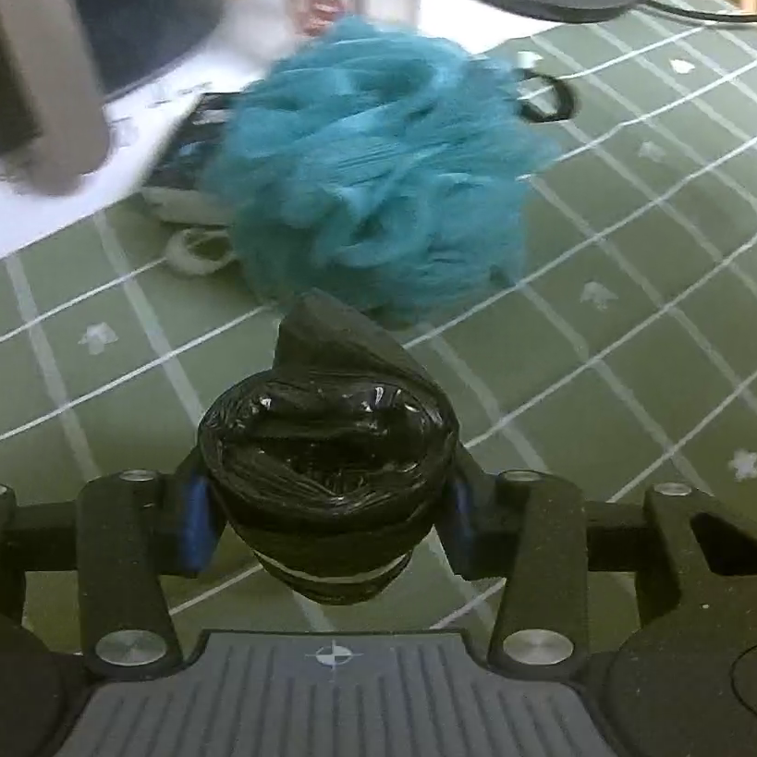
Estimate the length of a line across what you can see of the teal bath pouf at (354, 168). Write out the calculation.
Physical size ≈ 10.7 cm
Edge pixels: (225, 125), (526, 226)
Size in the image = sqrt((526 - 225)^2 + (226 - 125)^2) = 317 px
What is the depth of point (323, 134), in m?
0.201
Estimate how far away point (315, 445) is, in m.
0.115
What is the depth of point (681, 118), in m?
0.340
